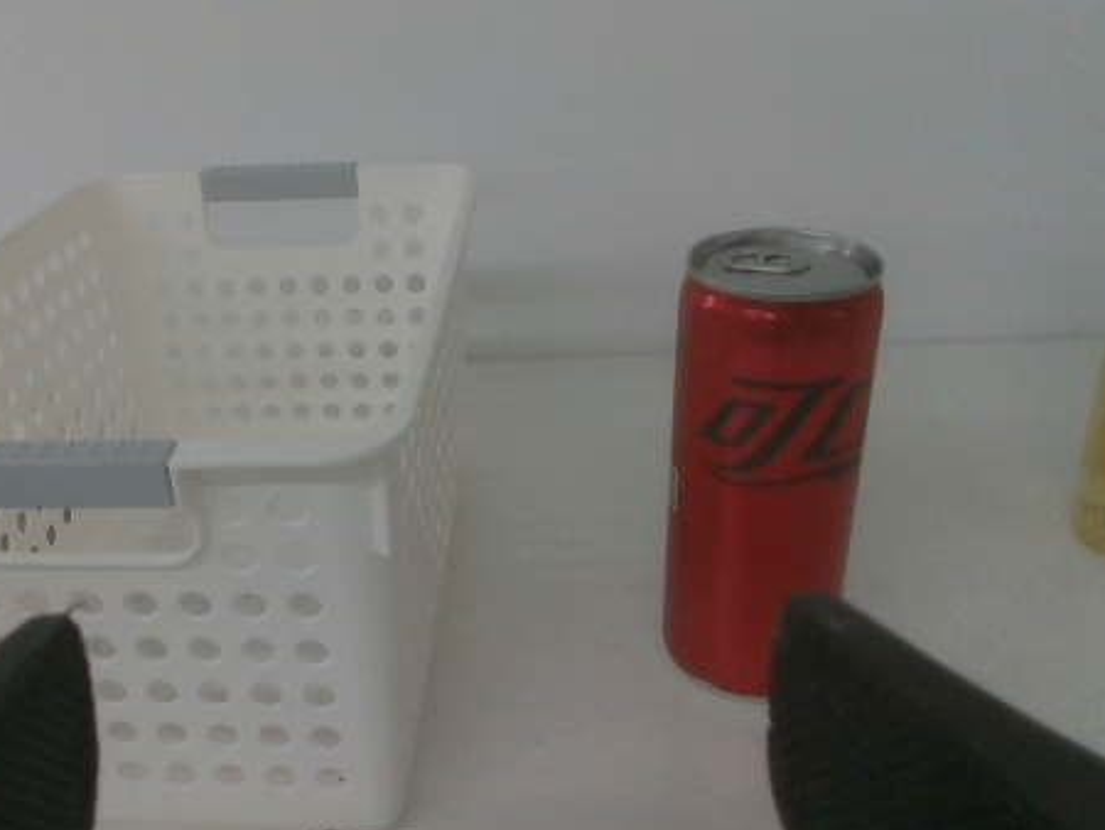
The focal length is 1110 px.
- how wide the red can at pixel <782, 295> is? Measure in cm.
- 5.3 centimetres.
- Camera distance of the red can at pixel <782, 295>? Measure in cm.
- 30.2 centimetres.
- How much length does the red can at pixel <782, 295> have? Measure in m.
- 0.152 metres.
